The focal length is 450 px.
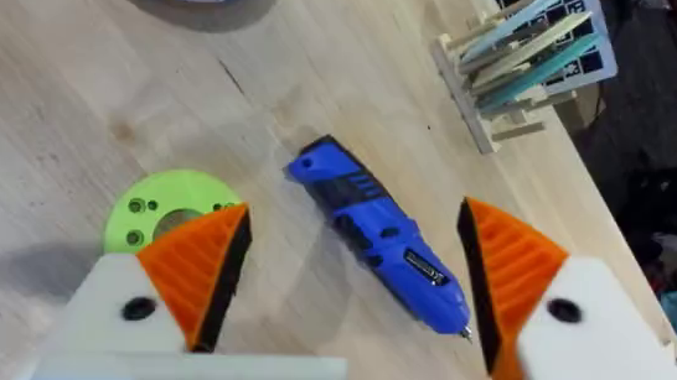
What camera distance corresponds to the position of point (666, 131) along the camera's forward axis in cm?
268.6

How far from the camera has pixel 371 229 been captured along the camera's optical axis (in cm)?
33.3

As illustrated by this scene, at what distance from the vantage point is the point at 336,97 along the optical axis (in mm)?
379

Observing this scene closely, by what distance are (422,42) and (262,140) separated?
19.9 centimetres

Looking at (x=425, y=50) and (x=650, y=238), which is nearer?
(x=425, y=50)

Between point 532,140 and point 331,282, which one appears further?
point 532,140

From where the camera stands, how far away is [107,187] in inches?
11.10

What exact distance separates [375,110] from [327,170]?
99mm

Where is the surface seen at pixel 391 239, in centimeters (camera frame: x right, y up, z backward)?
(3.9, -3.7, -33.6)

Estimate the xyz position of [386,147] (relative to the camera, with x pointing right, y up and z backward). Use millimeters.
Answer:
(42, 37, -401)

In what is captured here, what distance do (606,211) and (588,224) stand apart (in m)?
0.048

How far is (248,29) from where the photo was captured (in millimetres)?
343

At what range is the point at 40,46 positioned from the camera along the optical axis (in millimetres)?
270

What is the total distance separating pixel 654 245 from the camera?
6.902 feet

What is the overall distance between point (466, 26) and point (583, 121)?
1.737m

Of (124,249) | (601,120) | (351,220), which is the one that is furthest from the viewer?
(601,120)

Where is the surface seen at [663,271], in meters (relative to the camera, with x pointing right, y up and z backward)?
(1.465, -0.369, -2.039)

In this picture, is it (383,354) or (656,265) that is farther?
(656,265)

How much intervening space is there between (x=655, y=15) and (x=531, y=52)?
3124 mm

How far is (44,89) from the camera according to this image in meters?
0.269

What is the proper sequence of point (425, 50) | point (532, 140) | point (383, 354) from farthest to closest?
1. point (532, 140)
2. point (425, 50)
3. point (383, 354)

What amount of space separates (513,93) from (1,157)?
378 mm

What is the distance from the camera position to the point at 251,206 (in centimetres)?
33.0
